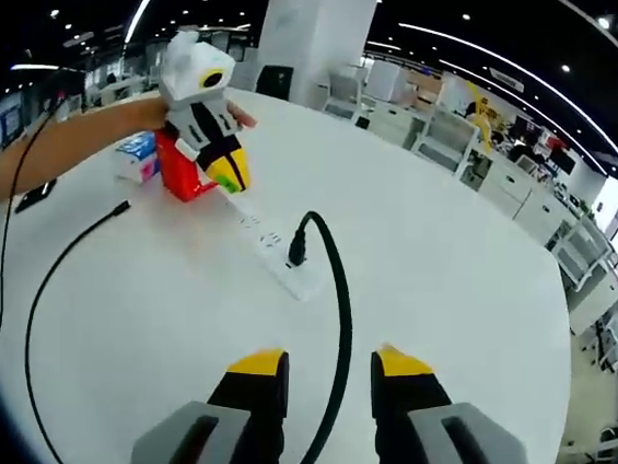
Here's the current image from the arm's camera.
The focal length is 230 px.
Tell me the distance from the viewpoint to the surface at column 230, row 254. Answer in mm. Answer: Roughly 243 millimetres from the viewpoint.
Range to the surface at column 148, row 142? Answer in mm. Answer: Estimated at 313 millimetres.
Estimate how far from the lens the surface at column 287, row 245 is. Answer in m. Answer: It's about 0.267 metres away.
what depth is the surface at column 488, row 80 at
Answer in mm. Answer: 3060 millimetres from the camera.
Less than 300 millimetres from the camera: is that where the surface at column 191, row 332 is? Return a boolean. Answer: True
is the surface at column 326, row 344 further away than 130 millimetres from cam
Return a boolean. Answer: True
